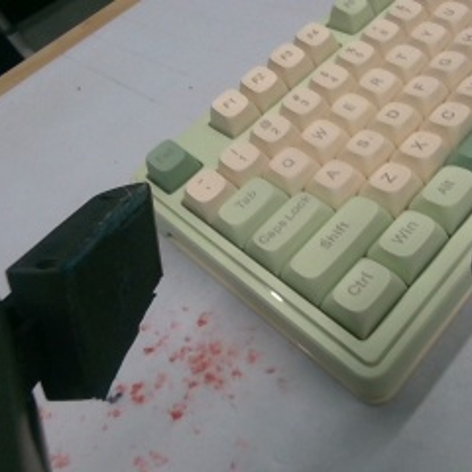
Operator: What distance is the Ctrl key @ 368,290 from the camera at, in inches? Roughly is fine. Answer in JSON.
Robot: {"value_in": 5}
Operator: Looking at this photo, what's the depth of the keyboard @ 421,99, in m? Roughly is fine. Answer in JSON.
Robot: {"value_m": 0.17}
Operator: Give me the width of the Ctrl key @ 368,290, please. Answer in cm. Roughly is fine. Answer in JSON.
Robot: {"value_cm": 2}
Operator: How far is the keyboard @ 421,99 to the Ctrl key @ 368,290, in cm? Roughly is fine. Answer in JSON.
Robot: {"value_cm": 9}
